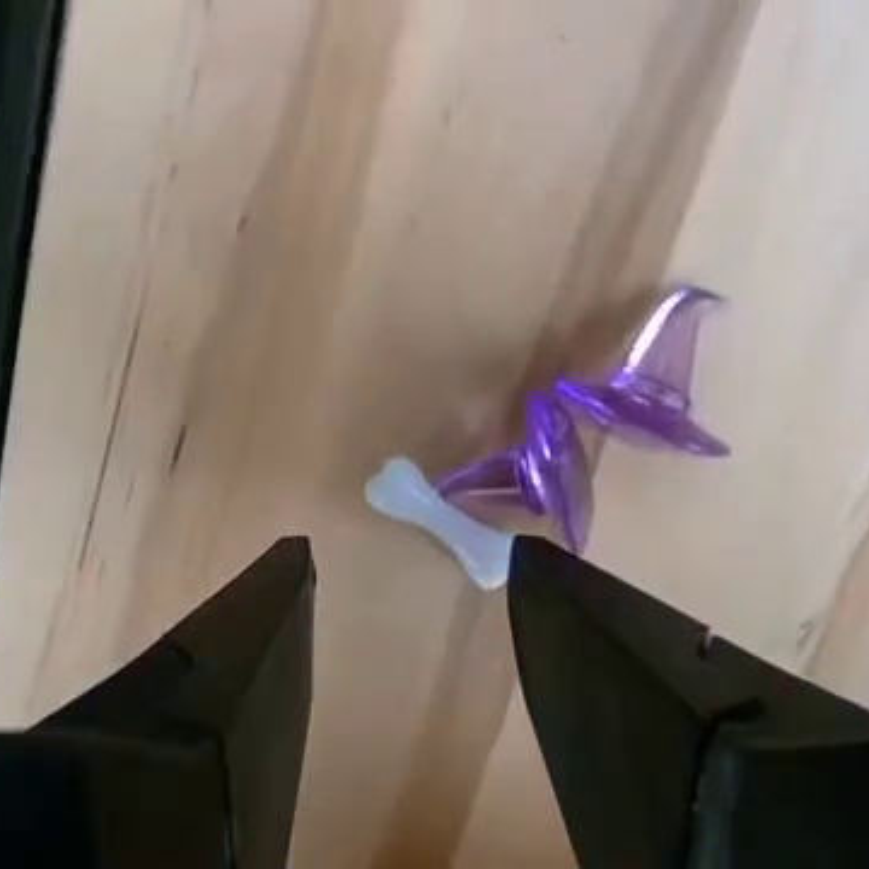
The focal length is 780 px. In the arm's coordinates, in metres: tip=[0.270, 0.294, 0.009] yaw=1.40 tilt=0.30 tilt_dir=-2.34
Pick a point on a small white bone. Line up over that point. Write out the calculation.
Small white bone: at (406, 498)
Going straight down, the gripper lands at: (435, 539)
Error right in the picture: about -0.005 m
Error up in the picture: about 0.006 m
Picture right, in the arm's axes = (cos(yaw), sin(yaw)) = (cos(1.40), sin(1.40)) = (0.170, 0.985)
Picture up, in the arm's axes = (-sin(yaw), cos(yaw)) = (-0.985, 0.170)
Move = error right * picture right + error up * picture up = -0.005 * (0.170, 0.985) + 0.006 * (-0.985, 0.170) = (-0.007, -0.004) m
New position = tip + move = (0.270, 0.294) + (-0.007, -0.004) = (0.263, 0.290) m
Length of the move = sqrt((-0.007)^2 + (-0.004)^2) = 0.008 m
Lined up already (within 0.02 m)? 0.008 < 0.02, so yes
